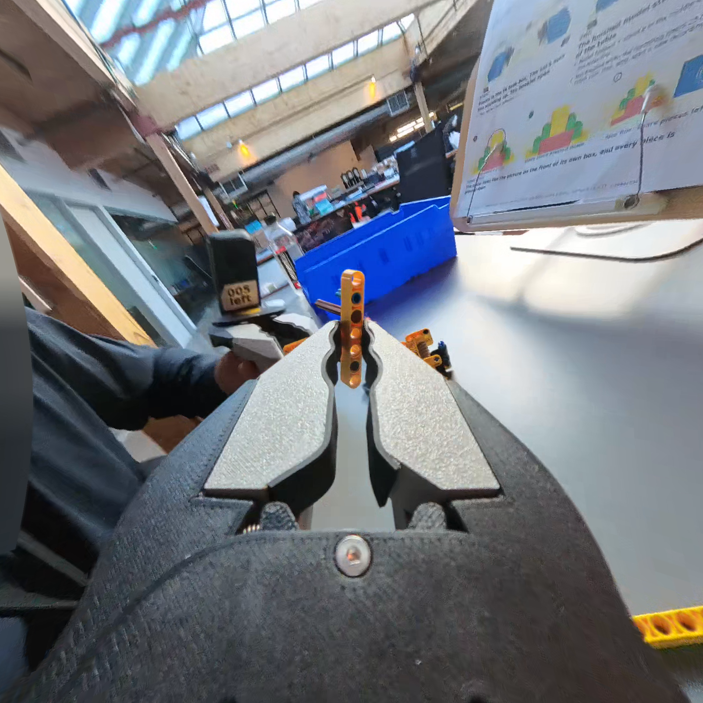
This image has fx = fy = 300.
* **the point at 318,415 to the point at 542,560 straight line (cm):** 6
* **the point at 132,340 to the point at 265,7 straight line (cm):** 616
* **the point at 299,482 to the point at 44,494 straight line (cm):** 34
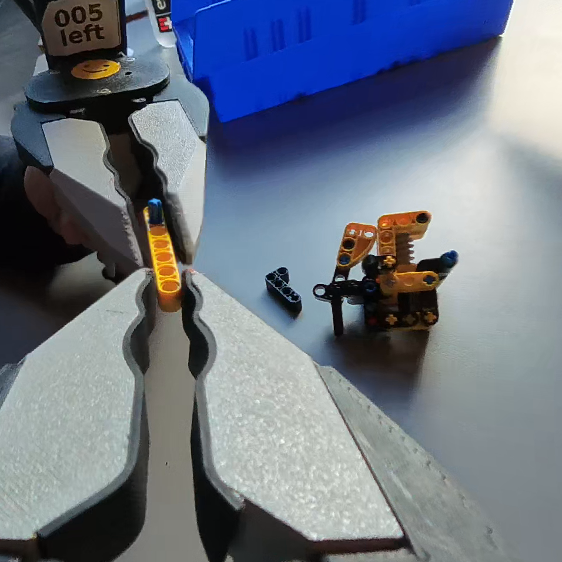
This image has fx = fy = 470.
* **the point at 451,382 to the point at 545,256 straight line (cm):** 10
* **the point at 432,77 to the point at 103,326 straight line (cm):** 45
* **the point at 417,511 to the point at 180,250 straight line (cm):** 11
